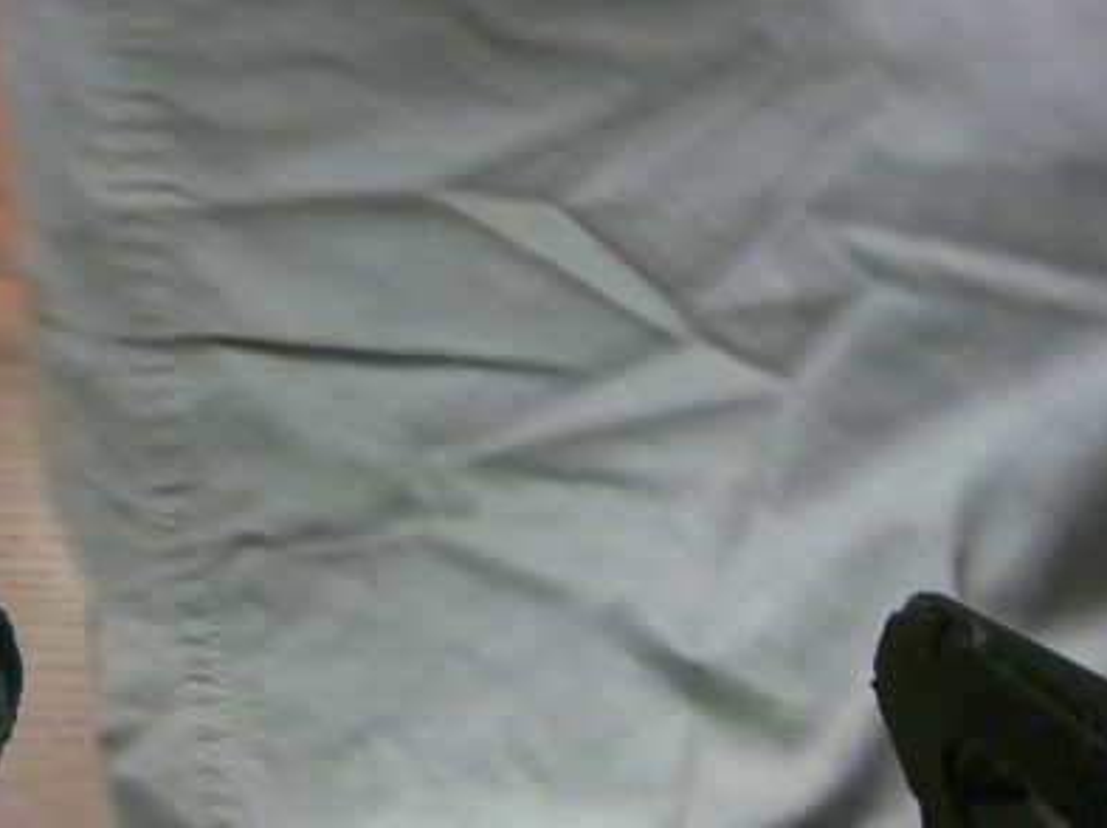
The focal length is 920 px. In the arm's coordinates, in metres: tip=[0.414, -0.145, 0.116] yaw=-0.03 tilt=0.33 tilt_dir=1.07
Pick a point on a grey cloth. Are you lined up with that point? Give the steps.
Grey cloth: pixel (680, 184)
Spot straight below the gripper: (371, 382)
Offset right in the picture ~ 0.073 m
Offset up in the picture ~ 0.046 m
Picture right, in the arm's axes = (cos(yaw), sin(yaw)) = (cos(-0.03), sin(-0.03)) = (1.000, -0.030)
Picture up, in the arm's axes = (-sin(yaw), cos(yaw)) = (0.030, 1.000)
Move = offset right * picture right + offset up * picture up = 0.073 * (1.000, -0.030) + 0.046 * (0.030, 1.000) = (0.074, 0.044) m
Target = tip + move = (0.414, -0.145) + (0.074, 0.044) = (0.488, -0.101) m
Distance to move = sqrt(0.074**2 + 0.044**2) = 0.086 m
Lined up (within 0.02 m)? 0.086 >= 0.02, so no
